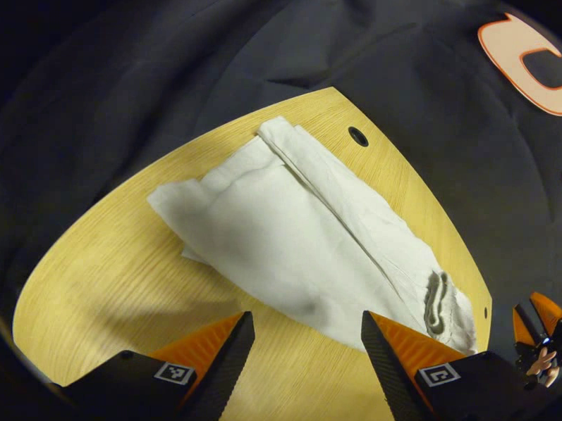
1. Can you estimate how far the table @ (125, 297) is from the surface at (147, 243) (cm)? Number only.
5.4
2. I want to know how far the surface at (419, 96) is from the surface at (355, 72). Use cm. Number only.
16.0
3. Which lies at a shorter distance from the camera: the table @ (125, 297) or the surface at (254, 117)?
table @ (125, 297)
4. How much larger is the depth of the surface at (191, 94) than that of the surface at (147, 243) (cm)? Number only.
30.6
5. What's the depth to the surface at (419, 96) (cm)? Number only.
36.9
